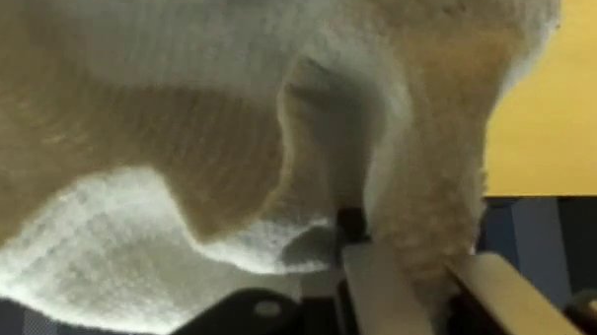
What distance is pixel 364,268 from the camera at? No need to be exact. Use a full sentence.
Pixel 364,268 has a depth from the camera of 13cm.

What depth would a depth sensor at the camera report for pixel 340,212? No need to be exact. Use a full sentence.
From the lens, pixel 340,212 is about 15cm away.

What's the range from the camera to pixel 450,100? No need to be exact. Use a full sentence.
The distance from the camera to pixel 450,100 comes out to 13cm.

Please give distance of pixel 547,315 from pixel 340,212. No need to be exact. Use a full sentence.
From pixel 547,315 to pixel 340,212 it is 5cm.

Please tell me the depth of pixel 547,315 as seen from the camera. No need to be exact. Use a full sentence.
Pixel 547,315 appears at a camera distance of 11cm.

